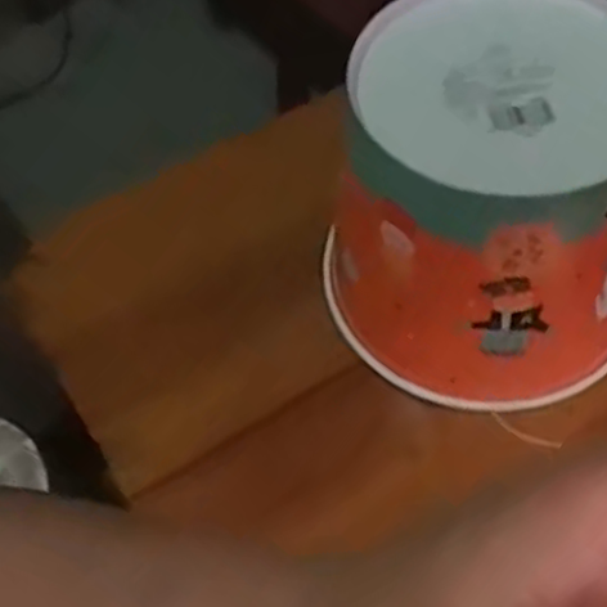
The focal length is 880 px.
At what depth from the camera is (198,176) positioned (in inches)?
19.46

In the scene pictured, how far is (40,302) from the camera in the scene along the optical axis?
47.0 cm

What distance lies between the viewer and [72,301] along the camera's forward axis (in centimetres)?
46.4

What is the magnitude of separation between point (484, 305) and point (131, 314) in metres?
0.186

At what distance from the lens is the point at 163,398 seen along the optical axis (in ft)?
1.433

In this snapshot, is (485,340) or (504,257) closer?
(504,257)

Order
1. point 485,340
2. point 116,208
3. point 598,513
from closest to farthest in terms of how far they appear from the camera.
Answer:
point 598,513 < point 485,340 < point 116,208

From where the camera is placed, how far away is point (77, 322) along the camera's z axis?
45.9cm

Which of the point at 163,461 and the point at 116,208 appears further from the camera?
the point at 116,208

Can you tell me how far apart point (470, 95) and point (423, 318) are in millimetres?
99

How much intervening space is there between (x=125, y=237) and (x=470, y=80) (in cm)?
20.3

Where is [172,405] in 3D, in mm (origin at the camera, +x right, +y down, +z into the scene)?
(-63, 49, 433)

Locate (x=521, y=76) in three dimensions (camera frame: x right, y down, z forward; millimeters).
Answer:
(92, -96, 365)

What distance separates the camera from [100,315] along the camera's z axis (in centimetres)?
45.9

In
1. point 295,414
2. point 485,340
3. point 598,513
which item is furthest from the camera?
point 295,414

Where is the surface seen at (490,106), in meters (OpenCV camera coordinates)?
(0.077, -0.081, 0.355)

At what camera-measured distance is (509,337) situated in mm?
376

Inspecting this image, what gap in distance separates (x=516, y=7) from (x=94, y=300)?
0.829 feet

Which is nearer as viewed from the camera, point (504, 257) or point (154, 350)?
point (504, 257)

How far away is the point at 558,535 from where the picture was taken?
162 mm

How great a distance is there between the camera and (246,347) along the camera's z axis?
445 mm

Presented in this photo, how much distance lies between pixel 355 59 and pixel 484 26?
61mm

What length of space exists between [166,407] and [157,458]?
2.6cm
